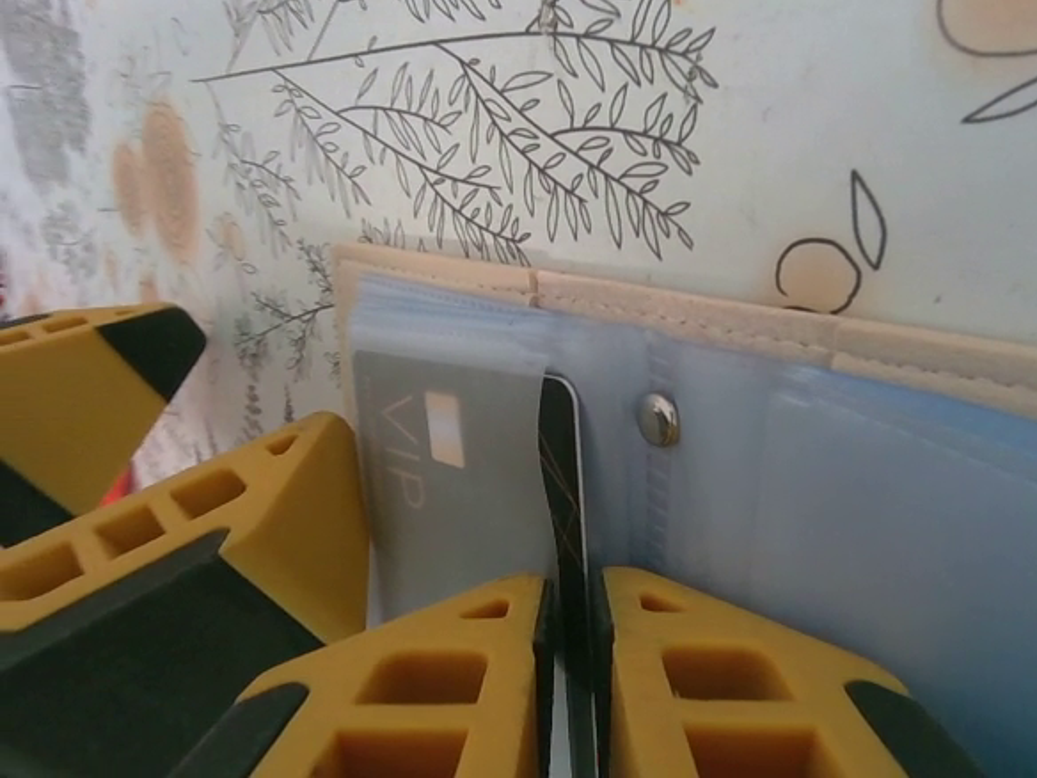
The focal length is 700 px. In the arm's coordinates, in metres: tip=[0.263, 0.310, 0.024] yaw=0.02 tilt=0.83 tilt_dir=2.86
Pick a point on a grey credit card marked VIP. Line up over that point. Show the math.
Grey credit card marked VIP: pixel (446, 478)
Where the gripper would land: (585, 599)
Offset right in the picture ≈ -0.031 m
Offset up in the picture ≈ 0.009 m
Picture right, in the arm's axes = (cos(yaw), sin(yaw)) = (cos(0.02), sin(0.02)) = (1.000, 0.020)
Picture up, in the arm's axes = (-sin(yaw), cos(yaw)) = (-0.020, 1.000)
Move = offset right × picture right + offset up × picture up = -0.031 × (1.000, 0.020) + 0.009 × (-0.020, 1.000) = (-0.031, 0.008) m
New position = tip + move = (0.263, 0.310) + (-0.031, 0.008) = (0.232, 0.318) m
Length of the move = √((-0.031)² + 0.008²) = 0.032 m
Already lined up (within 0.02 m)? 0.032 ≥ 0.02, so no
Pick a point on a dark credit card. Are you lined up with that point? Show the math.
Dark credit card: pixel (563, 460)
Where the gripper would land: (585, 599)
Offset right in the picture ≈ -0.006 m
Offset up in the picture ≈ 0.018 m
Picture right, in the arm's axes = (cos(yaw), sin(yaw)) = (cos(0.02), sin(0.02)) = (1.000, 0.020)
Picture up, in the arm's axes = (-sin(yaw), cos(yaw)) = (-0.020, 1.000)
Move = offset right × picture right + offset up × picture up = -0.006 × (1.000, 0.020) + 0.018 × (-0.020, 1.000) = (-0.006, 0.018) m
New position = tip + move = (0.263, 0.310) + (-0.006, 0.018) = (0.257, 0.328) m
Length of the move = √((-0.006)² + 0.018²) = 0.019 m
Lined up (within 0.02 m)? 0.019 < 0.02, so yes
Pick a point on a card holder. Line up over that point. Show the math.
Card holder: pixel (711, 322)
Where the gripper would land: (585, 599)
Offset right in the picture ≈ 0.013 m
Offset up in the picture ≈ 0.039 m
Picture right, in the arm's axes = (cos(yaw), sin(yaw)) = (cos(0.02), sin(0.02)) = (1.000, 0.020)
Picture up, in the arm's axes = (-sin(yaw), cos(yaw)) = (-0.020, 1.000)
Move = offset right × picture right + offset up × picture up = 0.013 × (1.000, 0.020) + 0.039 × (-0.020, 1.000) = (0.012, 0.039) m
New position = tip + move = (0.263, 0.310) + (0.012, 0.039) = (0.275, 0.349) m
Length of the move = √(0.012² + 0.039²) = 0.041 m
Already lined up (within 0.02 m)? 0.041 ≥ 0.02, so no
